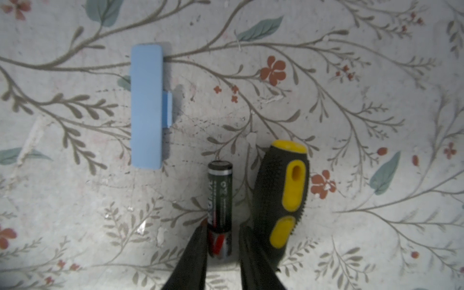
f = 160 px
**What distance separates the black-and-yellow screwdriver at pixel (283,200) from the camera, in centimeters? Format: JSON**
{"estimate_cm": 7.8}

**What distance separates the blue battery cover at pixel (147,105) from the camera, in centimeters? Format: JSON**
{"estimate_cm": 8.3}

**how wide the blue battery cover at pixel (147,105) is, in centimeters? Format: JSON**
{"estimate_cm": 2.2}

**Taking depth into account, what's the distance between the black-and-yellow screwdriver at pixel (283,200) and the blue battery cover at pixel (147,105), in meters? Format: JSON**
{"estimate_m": 0.081}

